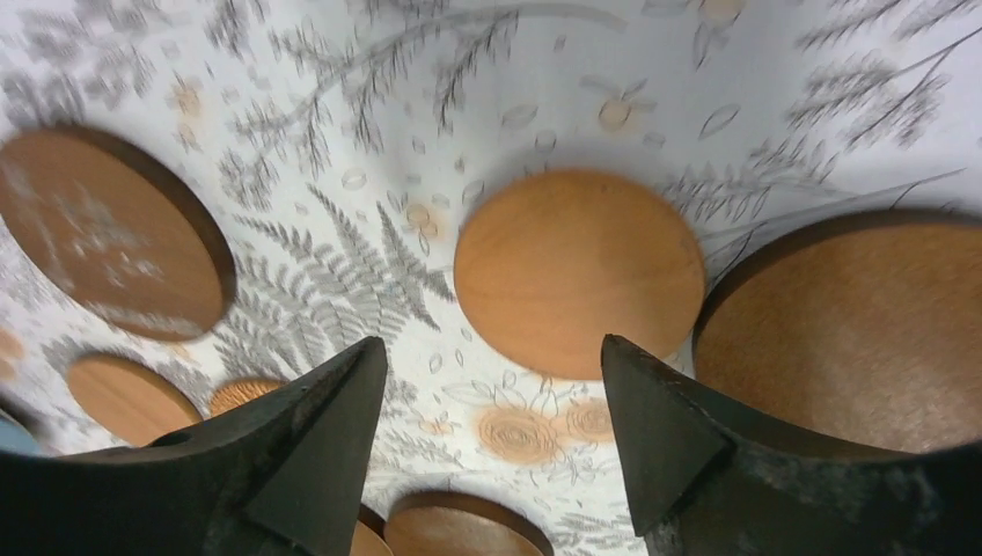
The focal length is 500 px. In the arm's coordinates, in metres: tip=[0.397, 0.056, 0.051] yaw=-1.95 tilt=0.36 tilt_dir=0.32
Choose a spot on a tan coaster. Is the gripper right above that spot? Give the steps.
Tan coaster: pixel (578, 265)
Going straight down, the gripper lands at: (521, 269)
Gap right in the picture ~ 0.021 m
Gap up in the picture ~ 0.004 m
Picture right, in the arm's axes = (cos(yaw), sin(yaw)) = (cos(-1.95), sin(-1.95)) = (-0.370, -0.929)
Picture up, in the arm's axes = (-sin(yaw), cos(yaw)) = (0.929, -0.370)
Move = gap right * picture right + gap up * picture up = 0.021 * (-0.370, -0.929) + 0.004 * (0.929, -0.370) = (-0.004, -0.021) m
New position = tip + move = (0.397, 0.056) + (-0.004, -0.021) = (0.393, 0.035) m
Distance to move = sqrt((-0.004)**2 + (-0.021)**2) = 0.021 m
Lined up (within 0.02 m)? 0.021 >= 0.02, so no
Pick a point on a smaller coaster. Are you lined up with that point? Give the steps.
Smaller coaster: pixel (124, 394)
Going straight down, the gripper lands at: (521, 269)
Gap right in the picture ~ -0.243 m
Gap up in the picture ~ -0.124 m
Picture right, in the arm's axes = (cos(yaw), sin(yaw)) = (cos(-1.95), sin(-1.95)) = (-0.370, -0.929)
Picture up, in the arm's axes = (-sin(yaw), cos(yaw)) = (0.929, -0.370)
Move = gap right * picture right + gap up * picture up = -0.243 * (-0.370, -0.929) + (-0.124) * (0.929, -0.370) = (-0.025, 0.272) m
New position = tip + move = (0.397, 0.056) + (-0.025, 0.272) = (0.372, 0.328) m
Distance to move = sqrt((-0.025)**2 + 0.272**2) = 0.273 m
Lined up (within 0.02 m)? 0.273 >= 0.02, so no
